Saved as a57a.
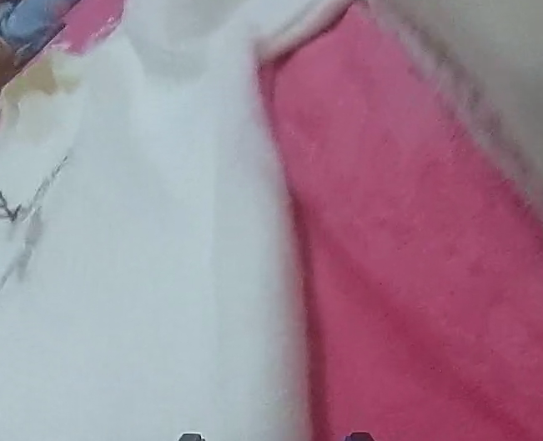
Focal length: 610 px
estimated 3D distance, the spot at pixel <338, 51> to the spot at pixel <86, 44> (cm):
48.8
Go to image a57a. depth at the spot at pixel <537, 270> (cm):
16.3
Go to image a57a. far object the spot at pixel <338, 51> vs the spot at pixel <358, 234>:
spot at pixel <338, 51>
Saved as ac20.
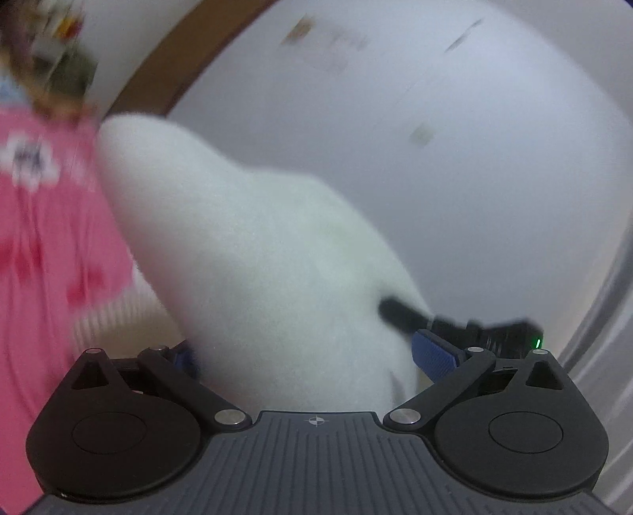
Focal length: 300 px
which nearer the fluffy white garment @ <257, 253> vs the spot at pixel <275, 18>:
fluffy white garment @ <257, 253>
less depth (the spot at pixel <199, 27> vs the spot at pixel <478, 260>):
spot at pixel <478, 260>
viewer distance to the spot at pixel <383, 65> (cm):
129.0
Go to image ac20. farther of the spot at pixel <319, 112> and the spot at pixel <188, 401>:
spot at pixel <319, 112>
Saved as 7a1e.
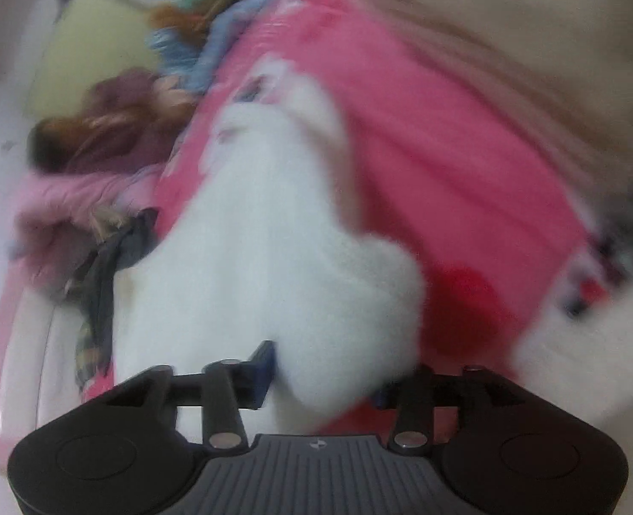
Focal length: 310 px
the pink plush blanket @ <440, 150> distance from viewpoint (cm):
14.4
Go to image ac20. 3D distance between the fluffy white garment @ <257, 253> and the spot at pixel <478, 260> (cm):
129.7
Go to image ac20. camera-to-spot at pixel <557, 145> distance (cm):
107.2
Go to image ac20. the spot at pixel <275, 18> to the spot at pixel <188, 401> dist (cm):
214.7
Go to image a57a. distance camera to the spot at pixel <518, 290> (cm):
16.2
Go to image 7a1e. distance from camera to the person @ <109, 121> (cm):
87.5
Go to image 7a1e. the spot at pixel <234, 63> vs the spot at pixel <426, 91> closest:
spot at pixel <426, 91>
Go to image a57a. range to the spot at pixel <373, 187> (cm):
22.0
